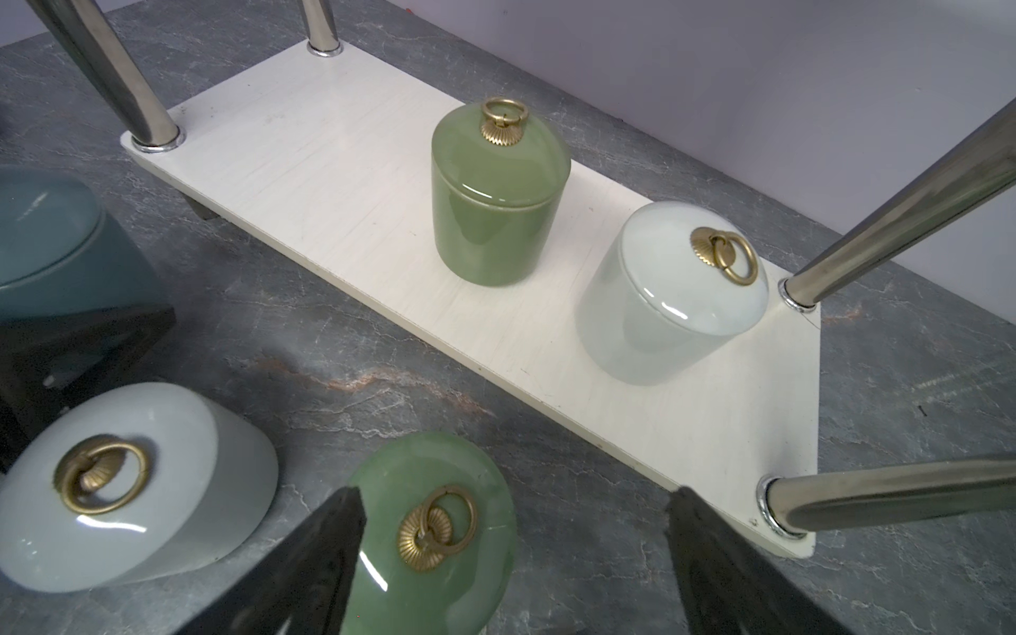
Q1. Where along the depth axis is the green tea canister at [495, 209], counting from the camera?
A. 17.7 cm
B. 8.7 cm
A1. A

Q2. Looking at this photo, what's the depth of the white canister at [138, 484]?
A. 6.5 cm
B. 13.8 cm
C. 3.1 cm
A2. B

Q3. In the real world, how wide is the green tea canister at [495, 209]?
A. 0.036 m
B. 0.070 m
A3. B

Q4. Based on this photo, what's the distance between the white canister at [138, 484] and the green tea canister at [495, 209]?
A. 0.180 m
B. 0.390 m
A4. A

